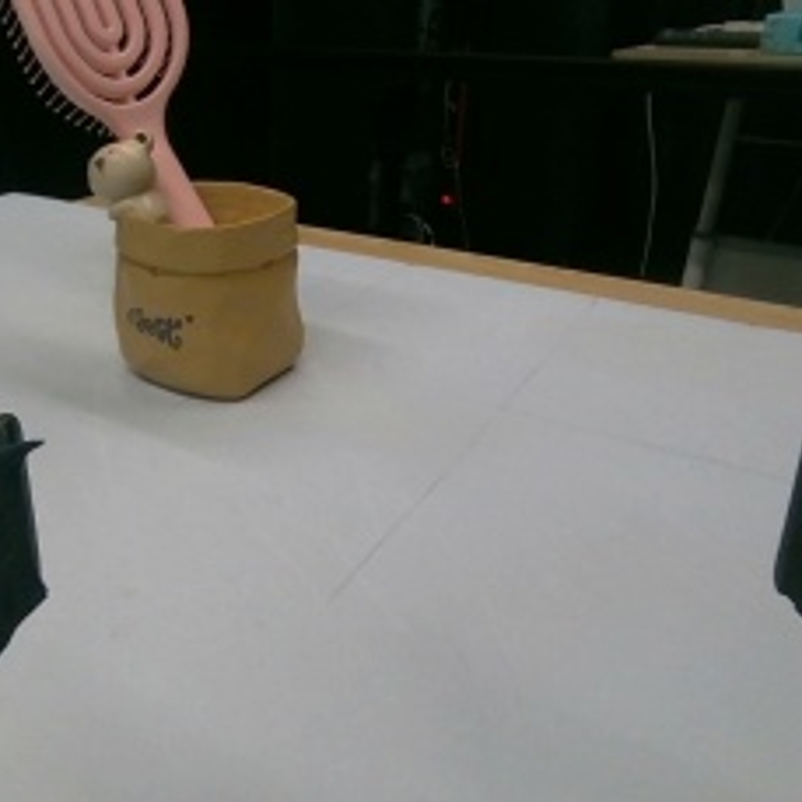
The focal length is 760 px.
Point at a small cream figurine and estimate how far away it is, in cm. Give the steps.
Pixel: (117, 169)
Opposite edges: (116, 142), (132, 214)
Size in pixels = sqrt((132 - 116)**2 + (214 - 142)**2) = 74 px
Physical size ~ 2.8 cm
Depth = focal length * physical size / size in pixels = 760 * 2.8 / 74 = 28.8 cm
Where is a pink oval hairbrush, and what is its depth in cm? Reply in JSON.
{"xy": [110, 43], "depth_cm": 29.9}
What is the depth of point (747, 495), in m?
0.26
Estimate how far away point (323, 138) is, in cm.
158.4
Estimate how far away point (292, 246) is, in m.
0.32
